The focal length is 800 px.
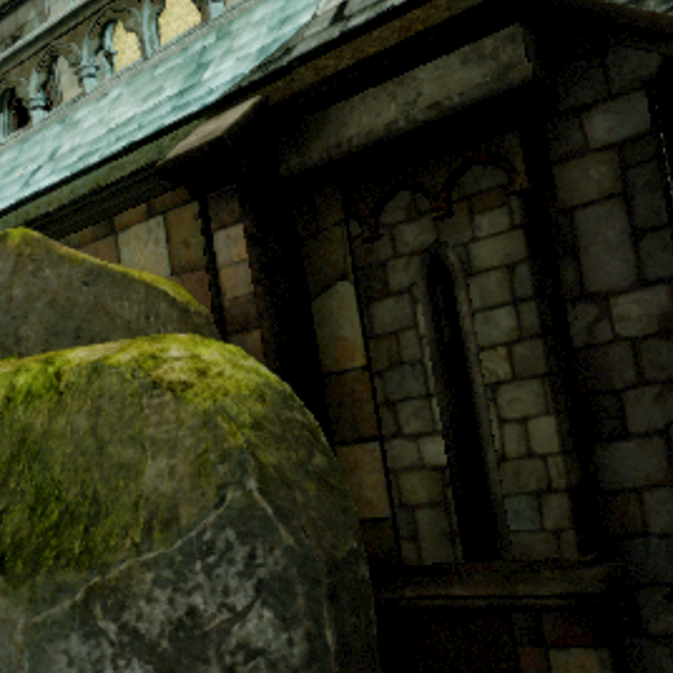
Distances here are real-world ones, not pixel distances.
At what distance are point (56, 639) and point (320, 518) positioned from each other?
46.9 inches

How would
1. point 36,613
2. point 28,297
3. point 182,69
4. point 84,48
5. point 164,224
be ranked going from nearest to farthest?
point 36,613
point 28,297
point 164,224
point 182,69
point 84,48

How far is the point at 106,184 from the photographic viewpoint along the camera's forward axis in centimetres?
775

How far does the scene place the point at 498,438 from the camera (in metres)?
6.18

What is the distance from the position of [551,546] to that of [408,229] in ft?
8.65

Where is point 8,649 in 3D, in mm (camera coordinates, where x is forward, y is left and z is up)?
(3067, 1363, -1300)

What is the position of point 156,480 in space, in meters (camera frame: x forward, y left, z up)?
(3.35, 0.78, -0.63)

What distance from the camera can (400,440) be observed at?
6574 millimetres

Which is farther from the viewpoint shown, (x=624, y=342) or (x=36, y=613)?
(x=624, y=342)

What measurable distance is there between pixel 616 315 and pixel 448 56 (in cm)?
224

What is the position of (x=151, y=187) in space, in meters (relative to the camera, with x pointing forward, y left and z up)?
(7.66, 1.79, 1.39)

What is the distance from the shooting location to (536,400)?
6.05 meters

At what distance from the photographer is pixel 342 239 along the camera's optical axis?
681 cm

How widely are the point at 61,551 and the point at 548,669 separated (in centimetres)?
403

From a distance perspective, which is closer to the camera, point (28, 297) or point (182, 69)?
point (28, 297)

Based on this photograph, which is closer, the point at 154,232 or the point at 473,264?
the point at 473,264

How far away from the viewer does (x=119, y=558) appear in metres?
3.15

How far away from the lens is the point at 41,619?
3049 mm

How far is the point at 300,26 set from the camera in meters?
7.28

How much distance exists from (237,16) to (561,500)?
18.4 ft

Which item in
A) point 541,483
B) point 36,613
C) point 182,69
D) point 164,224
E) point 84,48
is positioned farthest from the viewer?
point 84,48

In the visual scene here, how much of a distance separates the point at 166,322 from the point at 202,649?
3066 mm

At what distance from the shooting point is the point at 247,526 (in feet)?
10.3
